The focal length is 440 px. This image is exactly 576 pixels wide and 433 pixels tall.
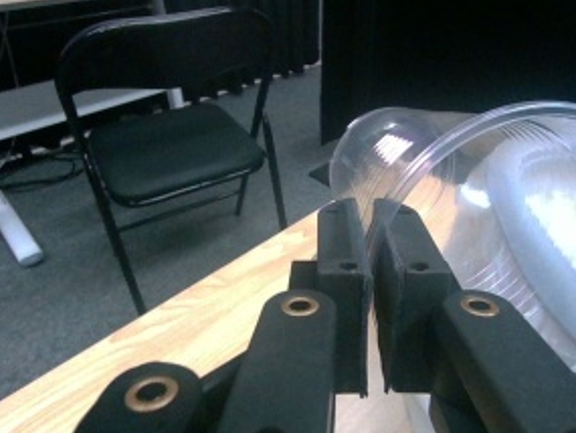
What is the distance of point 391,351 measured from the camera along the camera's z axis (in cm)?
8.1

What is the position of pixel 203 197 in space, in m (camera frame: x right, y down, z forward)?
(-0.305, -0.069, 1.631)

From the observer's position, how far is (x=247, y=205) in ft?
5.354

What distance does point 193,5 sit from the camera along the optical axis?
206.1 cm

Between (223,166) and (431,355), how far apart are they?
985 millimetres

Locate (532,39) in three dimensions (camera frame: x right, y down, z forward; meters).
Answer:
(0.659, -0.477, 1.134)

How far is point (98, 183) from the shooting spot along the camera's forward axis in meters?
0.985

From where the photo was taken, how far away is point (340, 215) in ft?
0.336

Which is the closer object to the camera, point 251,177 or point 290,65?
point 251,177

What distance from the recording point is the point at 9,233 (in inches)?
59.25

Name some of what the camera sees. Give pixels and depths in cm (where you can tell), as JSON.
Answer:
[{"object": "clear plastic cup", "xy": [512, 209]}, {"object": "black folding chair", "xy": [168, 132], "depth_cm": 115.4}]

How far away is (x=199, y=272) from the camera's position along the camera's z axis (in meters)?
1.369

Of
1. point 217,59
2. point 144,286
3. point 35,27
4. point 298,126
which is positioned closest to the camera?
point 217,59

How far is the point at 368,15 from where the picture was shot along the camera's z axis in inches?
52.49

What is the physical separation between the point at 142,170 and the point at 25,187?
103.3 centimetres

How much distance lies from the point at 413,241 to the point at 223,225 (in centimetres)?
147.7

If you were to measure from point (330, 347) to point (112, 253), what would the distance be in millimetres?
1505

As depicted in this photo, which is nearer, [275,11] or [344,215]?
[344,215]
